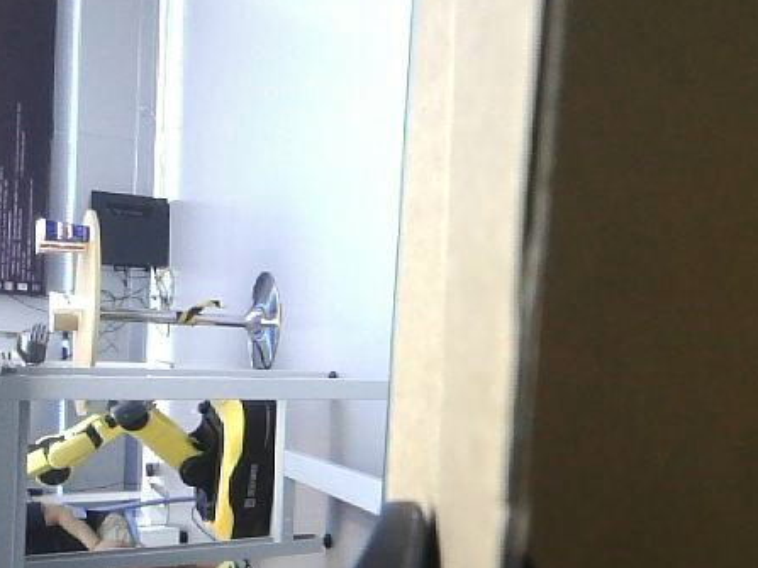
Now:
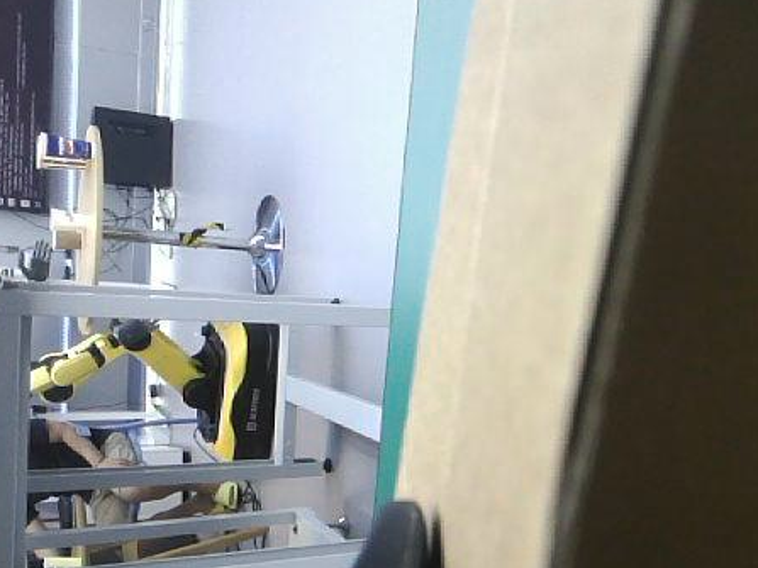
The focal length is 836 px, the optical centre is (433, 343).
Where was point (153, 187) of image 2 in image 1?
[150, 267]
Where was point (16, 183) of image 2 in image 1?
[13, 268]
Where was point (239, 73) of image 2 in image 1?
[234, 155]
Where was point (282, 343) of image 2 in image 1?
[279, 418]
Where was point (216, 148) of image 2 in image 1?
[212, 227]
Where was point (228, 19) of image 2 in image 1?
[222, 104]
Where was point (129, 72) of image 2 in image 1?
[126, 156]
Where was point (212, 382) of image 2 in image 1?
[210, 459]
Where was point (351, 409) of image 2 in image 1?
[351, 483]
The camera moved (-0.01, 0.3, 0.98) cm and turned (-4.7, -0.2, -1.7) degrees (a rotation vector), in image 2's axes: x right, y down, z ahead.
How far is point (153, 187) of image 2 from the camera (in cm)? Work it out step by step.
Same point in image 1: (150, 267)
Lens distortion: small
With the camera's turn undone = (150, 267) rotated by (4.7, 0.2, 1.7) degrees = (153, 189)
Shift in y = 189 − 187 = 2 px, too small to triangulate
Estimated depth ≈ 406.5 cm
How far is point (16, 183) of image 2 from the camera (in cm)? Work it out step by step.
Same point in image 1: (13, 268)
Lens distortion: small
With the camera's turn undone = (13, 268) rotated by (4.7, 0.2, 1.7) degrees = (15, 186)
Shift in y = 186 − 183 = 3 px, too small to triangulate
Estimated depth ≈ 399.2 cm
